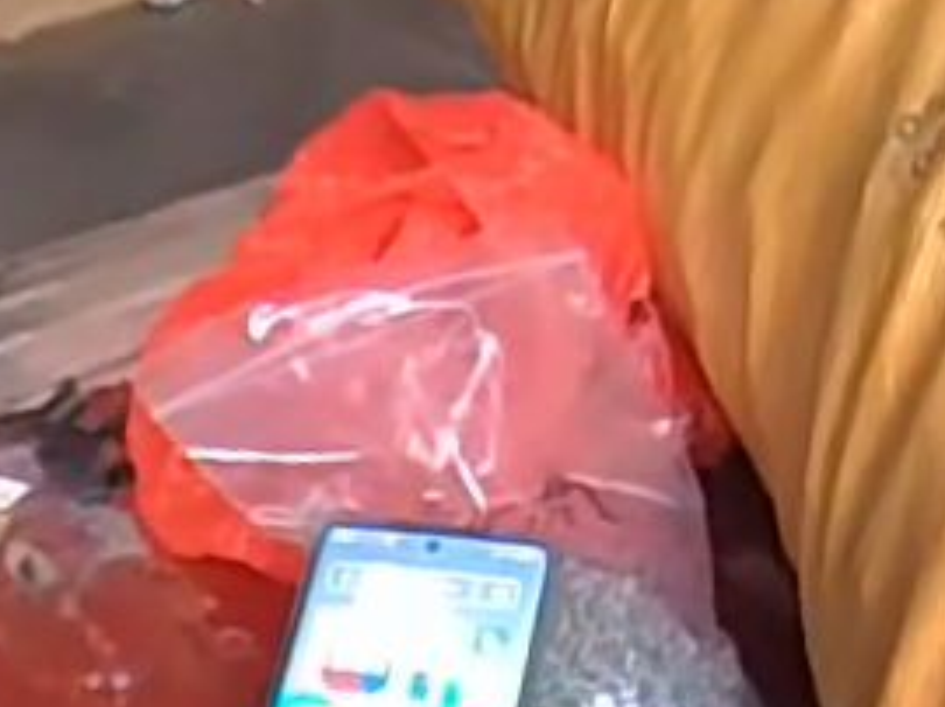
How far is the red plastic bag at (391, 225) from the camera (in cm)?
70.0
